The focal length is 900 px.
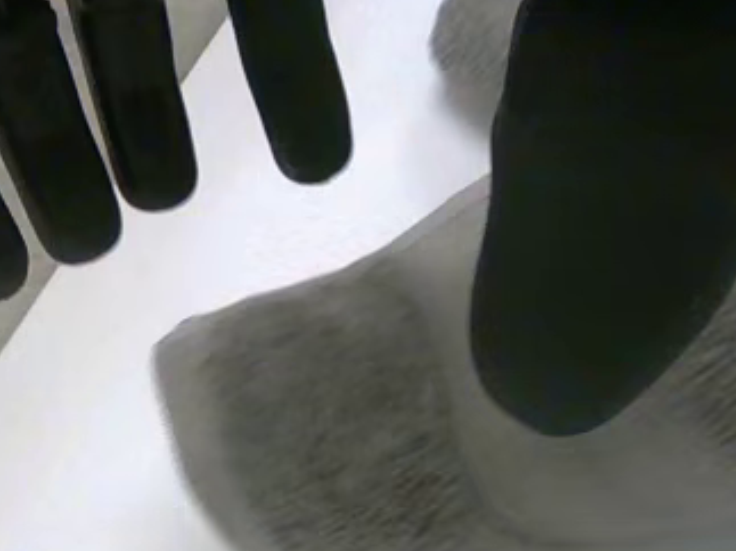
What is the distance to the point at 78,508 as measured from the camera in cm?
34.7

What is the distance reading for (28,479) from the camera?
394 mm

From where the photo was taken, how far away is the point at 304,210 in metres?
0.374

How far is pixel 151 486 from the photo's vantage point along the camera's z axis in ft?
1.050

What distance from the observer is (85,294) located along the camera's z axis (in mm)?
489

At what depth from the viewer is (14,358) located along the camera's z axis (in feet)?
1.661

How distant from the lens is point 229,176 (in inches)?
17.82

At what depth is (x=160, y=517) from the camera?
304 millimetres

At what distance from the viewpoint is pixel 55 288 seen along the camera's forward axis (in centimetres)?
53.5
